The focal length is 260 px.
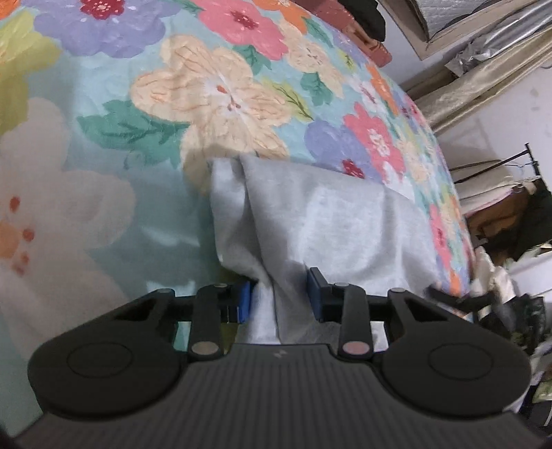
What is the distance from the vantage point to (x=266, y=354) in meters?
0.061

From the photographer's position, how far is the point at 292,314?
0.455 ft

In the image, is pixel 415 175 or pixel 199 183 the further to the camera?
pixel 415 175

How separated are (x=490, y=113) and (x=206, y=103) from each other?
186.3 cm

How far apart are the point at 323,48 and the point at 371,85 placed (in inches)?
6.39

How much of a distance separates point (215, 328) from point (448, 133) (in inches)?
75.64

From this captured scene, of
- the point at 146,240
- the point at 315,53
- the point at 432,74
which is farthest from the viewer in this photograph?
the point at 432,74

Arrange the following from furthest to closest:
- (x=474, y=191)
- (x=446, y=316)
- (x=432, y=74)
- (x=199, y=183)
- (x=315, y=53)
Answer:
1. (x=432, y=74)
2. (x=474, y=191)
3. (x=315, y=53)
4. (x=199, y=183)
5. (x=446, y=316)

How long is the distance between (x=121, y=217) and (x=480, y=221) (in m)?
1.519

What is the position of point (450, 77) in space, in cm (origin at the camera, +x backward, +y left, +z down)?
(-113.5, -102.9, -83.6)

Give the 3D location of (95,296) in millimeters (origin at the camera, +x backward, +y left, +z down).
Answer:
(-95, 87, 38)

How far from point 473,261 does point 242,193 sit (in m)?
1.003

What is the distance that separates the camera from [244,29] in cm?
26.2

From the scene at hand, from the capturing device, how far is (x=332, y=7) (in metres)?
0.490

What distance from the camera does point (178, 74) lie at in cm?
17.2

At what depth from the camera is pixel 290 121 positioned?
25.2 centimetres

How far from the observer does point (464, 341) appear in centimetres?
5.3

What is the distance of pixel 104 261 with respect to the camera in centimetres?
10.5

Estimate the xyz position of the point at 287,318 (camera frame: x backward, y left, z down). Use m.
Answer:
(-0.139, -0.005, 0.058)

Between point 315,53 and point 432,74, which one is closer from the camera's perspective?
point 315,53

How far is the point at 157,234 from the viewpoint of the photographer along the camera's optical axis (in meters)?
0.132

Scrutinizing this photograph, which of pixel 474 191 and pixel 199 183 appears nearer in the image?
pixel 199 183

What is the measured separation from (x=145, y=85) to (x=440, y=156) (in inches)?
41.88
